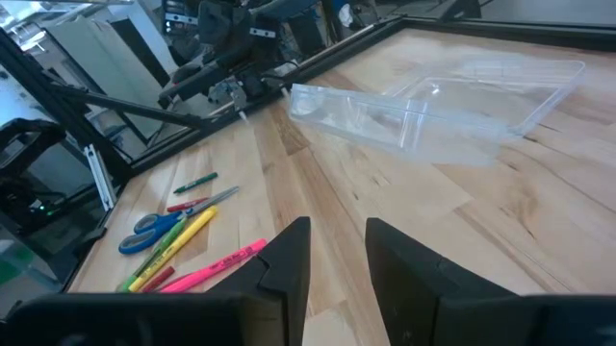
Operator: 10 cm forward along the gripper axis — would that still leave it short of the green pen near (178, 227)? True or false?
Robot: True.
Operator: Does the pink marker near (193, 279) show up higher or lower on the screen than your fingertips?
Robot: Lower.
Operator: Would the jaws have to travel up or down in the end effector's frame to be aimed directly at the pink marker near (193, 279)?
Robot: Down.
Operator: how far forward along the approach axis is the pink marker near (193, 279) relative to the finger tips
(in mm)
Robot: Approximately 171 mm.
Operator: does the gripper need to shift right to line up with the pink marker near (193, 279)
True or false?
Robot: False.
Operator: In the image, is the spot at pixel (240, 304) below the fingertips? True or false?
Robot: True.
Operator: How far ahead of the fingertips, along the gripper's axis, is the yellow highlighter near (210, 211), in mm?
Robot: Approximately 282 mm.
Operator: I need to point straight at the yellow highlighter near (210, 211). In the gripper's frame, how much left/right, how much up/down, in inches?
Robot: Left by 5.7 in, then down by 5.4 in.
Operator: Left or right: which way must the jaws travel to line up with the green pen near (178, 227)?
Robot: Left.
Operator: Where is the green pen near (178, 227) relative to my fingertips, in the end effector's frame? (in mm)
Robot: Left by 190 mm, then down by 159 mm, then forward by 278 mm.
